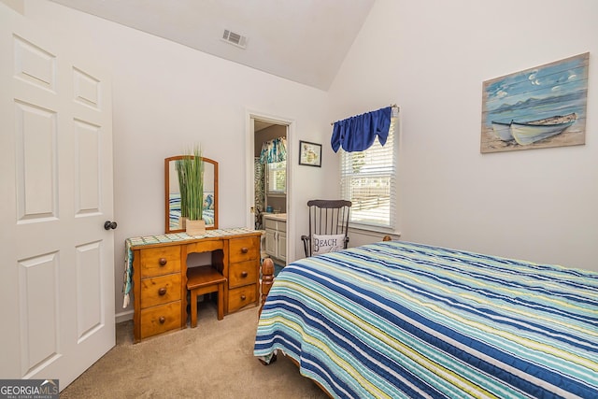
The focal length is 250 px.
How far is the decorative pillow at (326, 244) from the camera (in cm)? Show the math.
Opposite edges: (311, 242), (344, 242)
Physical span ≈ 39.2 cm
Apparent span = 344 − 311 = 33 px
Distance from the camera = focal length × physical span / apparent span = 250 × 39.2 / 33 = 297.0 cm
